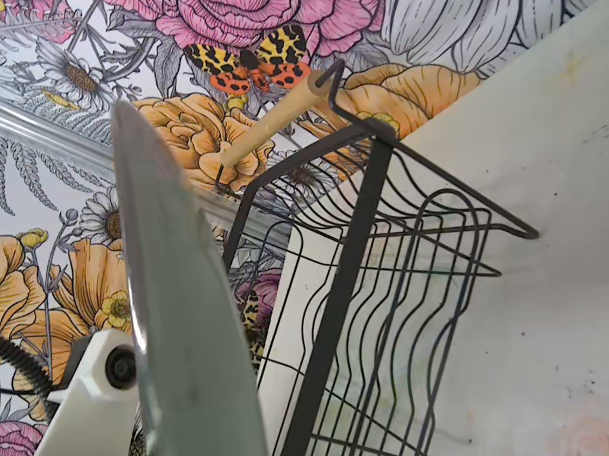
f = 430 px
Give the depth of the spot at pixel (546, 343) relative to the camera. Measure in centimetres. 30.9 centimetres
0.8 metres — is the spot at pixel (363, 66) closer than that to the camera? yes
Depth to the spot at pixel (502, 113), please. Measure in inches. 17.0 inches
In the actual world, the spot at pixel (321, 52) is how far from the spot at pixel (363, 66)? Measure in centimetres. 4.8 centimetres
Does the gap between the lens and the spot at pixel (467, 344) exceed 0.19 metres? yes
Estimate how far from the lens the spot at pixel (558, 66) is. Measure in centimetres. 39.2 centimetres
